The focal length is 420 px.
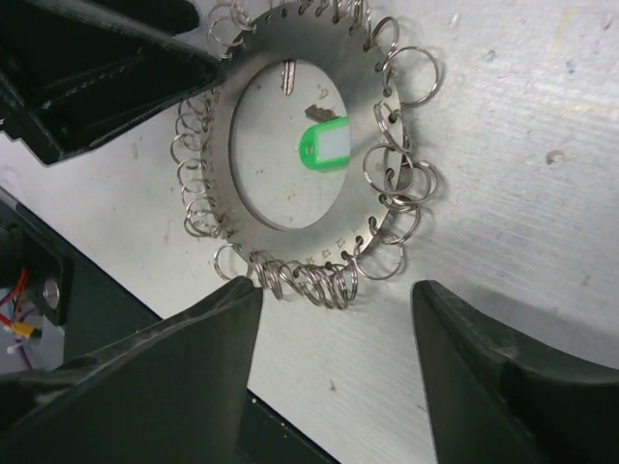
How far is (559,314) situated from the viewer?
0.146 metres

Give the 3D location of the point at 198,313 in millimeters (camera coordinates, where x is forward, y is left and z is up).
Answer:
(105, 27, -20)

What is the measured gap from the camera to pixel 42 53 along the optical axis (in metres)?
0.171

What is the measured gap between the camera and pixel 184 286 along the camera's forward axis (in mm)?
292

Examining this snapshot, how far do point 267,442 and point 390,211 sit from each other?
164mm

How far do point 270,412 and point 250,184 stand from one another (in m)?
0.135

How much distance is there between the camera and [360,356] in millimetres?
205

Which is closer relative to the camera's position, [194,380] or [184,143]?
[194,380]

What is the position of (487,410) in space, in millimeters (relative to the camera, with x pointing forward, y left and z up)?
(71, -31, -31)

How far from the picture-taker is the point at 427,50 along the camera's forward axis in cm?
17.0

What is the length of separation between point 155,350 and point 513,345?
6.9 centimetres

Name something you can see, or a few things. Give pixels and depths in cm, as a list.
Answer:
- dark base rail (131, 318): 34.1 cm
- table (256, 208): 24.1 cm

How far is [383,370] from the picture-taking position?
197 mm

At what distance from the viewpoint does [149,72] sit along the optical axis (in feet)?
0.626

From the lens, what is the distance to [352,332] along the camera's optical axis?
20.6cm

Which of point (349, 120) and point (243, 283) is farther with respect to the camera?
point (349, 120)

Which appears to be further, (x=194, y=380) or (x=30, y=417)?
(x=194, y=380)

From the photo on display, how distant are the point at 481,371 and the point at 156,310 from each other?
0.284 m
